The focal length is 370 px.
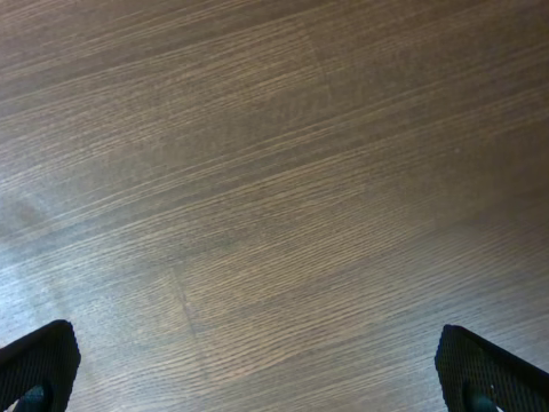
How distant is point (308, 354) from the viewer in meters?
0.294

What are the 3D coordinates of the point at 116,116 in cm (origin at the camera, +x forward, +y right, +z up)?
(29.1, -12.7, 7.2)

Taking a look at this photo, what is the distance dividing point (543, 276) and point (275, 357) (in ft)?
0.730

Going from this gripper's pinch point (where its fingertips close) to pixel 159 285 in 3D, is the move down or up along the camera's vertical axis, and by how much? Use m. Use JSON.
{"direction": "down", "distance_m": 0.029}

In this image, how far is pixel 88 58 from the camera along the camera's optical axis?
0.290 meters

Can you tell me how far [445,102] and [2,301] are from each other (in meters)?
0.389

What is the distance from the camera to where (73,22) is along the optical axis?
0.290 meters

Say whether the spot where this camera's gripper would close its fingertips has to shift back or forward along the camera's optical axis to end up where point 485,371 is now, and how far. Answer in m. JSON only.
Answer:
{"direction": "back", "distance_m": 0.017}

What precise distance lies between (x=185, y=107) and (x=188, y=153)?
0.038m

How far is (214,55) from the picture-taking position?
294 mm

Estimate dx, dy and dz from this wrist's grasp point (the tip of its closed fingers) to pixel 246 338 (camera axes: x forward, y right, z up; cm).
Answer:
(19.8, -1.8, -7.0)

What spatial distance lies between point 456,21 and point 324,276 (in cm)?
23.1

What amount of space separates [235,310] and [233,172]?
109mm

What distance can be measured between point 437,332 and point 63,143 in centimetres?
33.4

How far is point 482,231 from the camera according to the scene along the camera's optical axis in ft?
0.987

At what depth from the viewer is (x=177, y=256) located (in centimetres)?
29.1

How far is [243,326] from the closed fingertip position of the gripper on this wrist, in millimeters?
208

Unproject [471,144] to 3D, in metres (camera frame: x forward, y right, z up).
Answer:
(0.302, 0.157, 0.049)

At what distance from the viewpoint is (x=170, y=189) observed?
11.49 inches

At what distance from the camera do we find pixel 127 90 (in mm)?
291

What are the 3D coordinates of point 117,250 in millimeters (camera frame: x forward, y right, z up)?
(290, -126, -35)

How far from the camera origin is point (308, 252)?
0.968 ft
